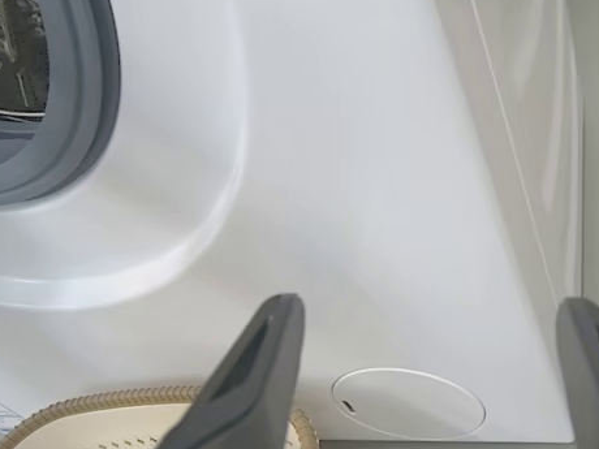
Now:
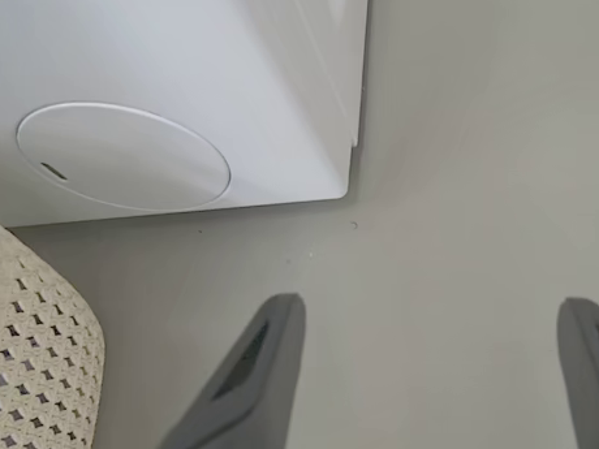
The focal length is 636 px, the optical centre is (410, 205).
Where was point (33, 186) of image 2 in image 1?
[327, 415]
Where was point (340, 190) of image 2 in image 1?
[570, 437]
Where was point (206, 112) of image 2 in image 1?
[479, 377]
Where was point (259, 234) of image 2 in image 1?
out of view
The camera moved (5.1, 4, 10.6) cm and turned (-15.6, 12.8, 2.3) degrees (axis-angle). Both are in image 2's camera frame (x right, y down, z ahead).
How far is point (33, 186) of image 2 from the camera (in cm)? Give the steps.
Match in image 1: (327, 415)
Lens distortion: small
Corrected for the turn = (327, 415) rotated by (15.6, -12.8, -2.3) degrees = (189, 246)
Parallax in x = 189 - 33 = 156 px
Pixels from centre = 189 - 410 = -221 px
Depth = (focal length * move right - pixels from centre * move ahead) / parallax = (636 * 5.1 - (-221) * 10.6) / 156 = (3243.6 - (-2342.6)) / 156 = 5586.2 / 156 = 35.8 cm
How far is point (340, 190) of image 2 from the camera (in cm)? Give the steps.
Match in image 1: (570, 437)
Lens distortion: small
Corrected for the turn = (570, 437) rotated by (15.6, -12.8, -2.3) degrees = (424, 247)
Parallax in x = 424 - 340 = 84 px
Pixels from centre = 424 - 410 = 14 px
Depth = (focal length * move right - pixels from centre * move ahead) / parallax = (636 * 5.1 - 14 * 10.6) / 84 = (3243.6 - 148.4) / 84 = 3095.2 / 84 = 36.8 cm
